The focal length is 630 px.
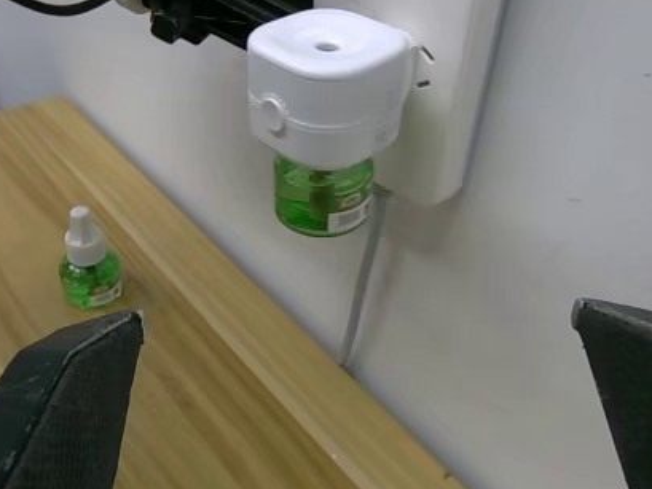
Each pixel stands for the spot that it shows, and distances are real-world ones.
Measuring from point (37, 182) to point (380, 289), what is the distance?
0.363m

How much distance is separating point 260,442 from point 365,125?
0.257 m

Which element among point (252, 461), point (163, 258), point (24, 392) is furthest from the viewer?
point (163, 258)

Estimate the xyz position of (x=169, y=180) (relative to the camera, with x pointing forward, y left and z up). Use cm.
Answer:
(61.0, 15.3, 6.2)

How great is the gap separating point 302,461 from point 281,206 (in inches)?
8.32

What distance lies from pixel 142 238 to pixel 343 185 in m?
0.346

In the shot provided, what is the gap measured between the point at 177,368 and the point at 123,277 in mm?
105

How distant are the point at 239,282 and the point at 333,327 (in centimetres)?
8.7

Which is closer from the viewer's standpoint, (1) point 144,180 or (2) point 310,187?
(2) point 310,187

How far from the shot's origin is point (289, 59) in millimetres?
212

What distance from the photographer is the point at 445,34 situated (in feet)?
0.816

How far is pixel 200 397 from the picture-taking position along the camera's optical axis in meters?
0.429

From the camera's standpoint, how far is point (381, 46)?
0.225m

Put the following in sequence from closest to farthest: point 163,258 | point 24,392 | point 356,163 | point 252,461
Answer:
point 24,392, point 356,163, point 252,461, point 163,258

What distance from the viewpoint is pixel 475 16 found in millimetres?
243

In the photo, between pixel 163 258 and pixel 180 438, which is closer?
pixel 180 438

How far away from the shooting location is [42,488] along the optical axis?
2.50 inches

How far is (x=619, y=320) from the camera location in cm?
9.2

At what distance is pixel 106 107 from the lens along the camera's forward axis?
669 millimetres

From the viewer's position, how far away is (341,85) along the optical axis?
21.1 centimetres

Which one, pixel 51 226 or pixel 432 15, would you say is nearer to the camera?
pixel 432 15

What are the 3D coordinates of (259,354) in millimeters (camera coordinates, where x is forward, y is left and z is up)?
(461, 50, -82)

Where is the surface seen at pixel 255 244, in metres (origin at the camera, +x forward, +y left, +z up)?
(0.532, 0.060, 0.000)
